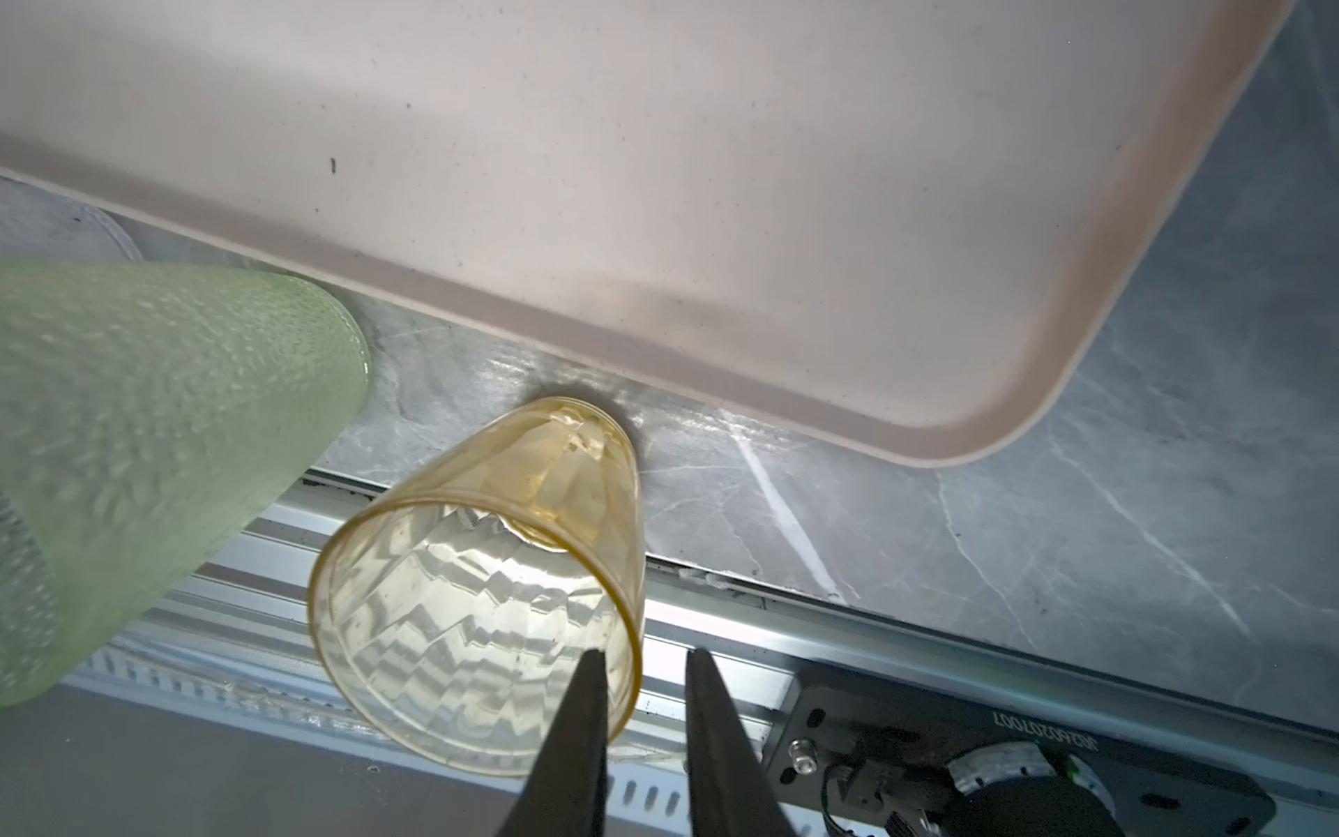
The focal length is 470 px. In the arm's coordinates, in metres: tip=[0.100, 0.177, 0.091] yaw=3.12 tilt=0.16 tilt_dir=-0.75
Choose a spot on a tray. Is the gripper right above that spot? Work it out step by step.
Tray: at (820, 213)
Where the gripper would land: (675, 469)
Offset right in the picture ~ 0.041 m
Offset up in the picture ~ 0.081 m
Picture right, in the arm's axes = (cos(yaw), sin(yaw)) = (cos(3.12), sin(3.12)) = (-1.000, 0.022)
Picture up, in the arm's axes = (-sin(yaw), cos(yaw)) = (-0.022, -1.000)
Move = offset right * picture right + offset up * picture up = 0.041 * (-1.000, 0.022) + 0.081 * (-0.022, -1.000) = (-0.043, -0.080) m
New position = tip + move = (0.100, 0.177) + (-0.043, -0.080) = (0.057, 0.097) m
Length of the move = sqrt((-0.043)**2 + (-0.080)**2) = 0.091 m
Lined up (within 0.02 m)? 0.091 >= 0.02, so no
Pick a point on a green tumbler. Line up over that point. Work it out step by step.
Green tumbler: at (183, 381)
Where the gripper would land: (675, 469)
Offset right in the picture ~ -0.100 m
Offset up in the picture ~ 0.049 m
Picture right, in the arm's axes = (cos(yaw), sin(yaw)) = (cos(3.12), sin(3.12)) = (-1.000, 0.022)
Picture up, in the arm's axes = (-sin(yaw), cos(yaw)) = (-0.022, -1.000)
Move = offset right * picture right + offset up * picture up = -0.100 * (-1.000, 0.022) + 0.049 * (-0.022, -1.000) = (0.099, -0.051) m
New position = tip + move = (0.100, 0.177) + (0.099, -0.051) = (0.199, 0.126) m
Length of the move = sqrt(0.099**2 + (-0.051)**2) = 0.111 m
Lined up before moving (within 0.02 m)? 0.111 >= 0.02, so no
